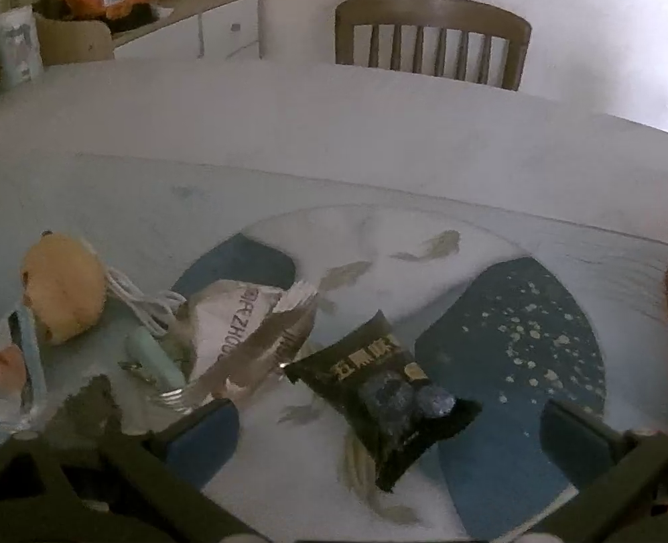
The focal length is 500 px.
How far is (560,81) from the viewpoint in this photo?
1.097 metres

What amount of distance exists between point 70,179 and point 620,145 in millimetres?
550

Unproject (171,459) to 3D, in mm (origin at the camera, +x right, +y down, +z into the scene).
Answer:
(-35, 39, 97)

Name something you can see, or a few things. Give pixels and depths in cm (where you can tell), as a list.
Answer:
- white cable (143,305)
- wooden chair (433,11): 103.1 cm
- fish-patterned mat (510,325): 26.1 cm
- black snack packet (384,399): 19.0 cm

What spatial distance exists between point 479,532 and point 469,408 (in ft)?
0.171

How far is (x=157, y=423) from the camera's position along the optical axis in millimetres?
213

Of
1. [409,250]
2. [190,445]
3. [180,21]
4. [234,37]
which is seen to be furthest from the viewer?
[234,37]

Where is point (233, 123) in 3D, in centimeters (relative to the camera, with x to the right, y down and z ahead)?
(-10.2, -14.6, 47.4)

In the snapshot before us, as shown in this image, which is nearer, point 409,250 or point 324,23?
point 409,250

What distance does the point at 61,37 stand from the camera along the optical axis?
0.707 metres

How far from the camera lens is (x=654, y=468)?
67mm

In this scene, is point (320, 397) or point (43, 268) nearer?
point (320, 397)

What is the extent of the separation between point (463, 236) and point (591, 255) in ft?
0.305

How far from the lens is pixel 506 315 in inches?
10.51

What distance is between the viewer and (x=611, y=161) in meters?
0.426

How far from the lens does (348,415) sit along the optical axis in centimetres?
19.5

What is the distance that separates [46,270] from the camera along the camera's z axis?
22.8 centimetres

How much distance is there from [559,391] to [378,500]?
10.7 centimetres
